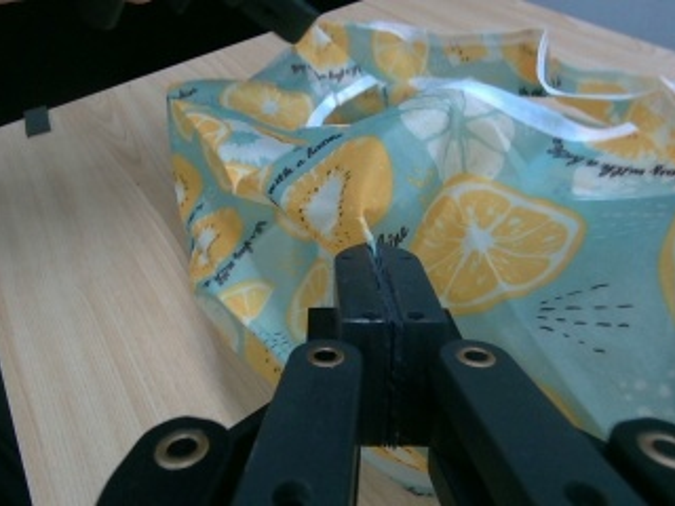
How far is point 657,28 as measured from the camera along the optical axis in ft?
3.910

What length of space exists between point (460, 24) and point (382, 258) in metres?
0.489

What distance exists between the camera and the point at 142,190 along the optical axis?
34.5 centimetres

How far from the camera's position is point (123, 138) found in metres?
0.394

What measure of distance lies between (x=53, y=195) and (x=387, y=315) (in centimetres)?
35.3

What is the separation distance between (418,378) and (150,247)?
0.870 ft

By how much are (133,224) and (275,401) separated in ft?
0.969

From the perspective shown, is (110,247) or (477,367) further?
(110,247)

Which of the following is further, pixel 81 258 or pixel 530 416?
pixel 81 258

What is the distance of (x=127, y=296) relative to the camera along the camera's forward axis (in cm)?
27.8

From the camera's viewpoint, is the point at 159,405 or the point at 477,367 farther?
the point at 159,405

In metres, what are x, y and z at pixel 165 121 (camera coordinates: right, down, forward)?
(-0.155, -0.119, 0.409)

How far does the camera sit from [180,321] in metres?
0.264

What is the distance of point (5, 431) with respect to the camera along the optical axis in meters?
0.295

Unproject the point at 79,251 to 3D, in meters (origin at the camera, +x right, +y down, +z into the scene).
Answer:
(-0.174, -0.001, 0.305)

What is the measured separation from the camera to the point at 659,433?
56 millimetres

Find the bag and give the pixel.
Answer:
[519,243]

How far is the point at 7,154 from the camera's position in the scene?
15.20 inches
